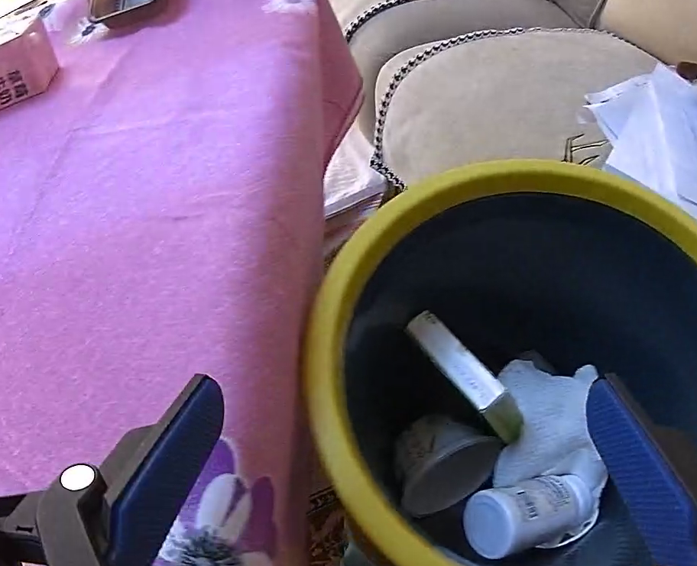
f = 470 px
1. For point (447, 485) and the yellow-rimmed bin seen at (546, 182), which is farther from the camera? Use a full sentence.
Between point (447, 485) and the yellow-rimmed bin seen at (546, 182), the object deeper in the scene is point (447, 485).
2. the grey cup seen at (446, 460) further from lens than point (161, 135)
Yes
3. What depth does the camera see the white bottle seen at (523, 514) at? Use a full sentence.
The distance between the lens and the white bottle seen at (523, 514) is 9.4 inches.
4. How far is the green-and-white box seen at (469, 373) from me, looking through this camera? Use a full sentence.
Looking through the camera, the green-and-white box seen at (469, 373) is about 9.9 inches away.
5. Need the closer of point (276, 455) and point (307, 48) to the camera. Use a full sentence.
Between point (276, 455) and point (307, 48), the one closer to the camera is point (276, 455).
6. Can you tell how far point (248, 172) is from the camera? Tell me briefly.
In camera coordinates, point (248, 172) has a depth of 7.4 inches.
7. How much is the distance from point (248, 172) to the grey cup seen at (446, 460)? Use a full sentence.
The distance of point (248, 172) from the grey cup seen at (446, 460) is about 9.4 inches.
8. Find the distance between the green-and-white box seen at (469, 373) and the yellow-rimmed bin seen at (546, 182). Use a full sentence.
Going straight from the green-and-white box seen at (469, 373) to the yellow-rimmed bin seen at (546, 182) covers 4.5 inches.
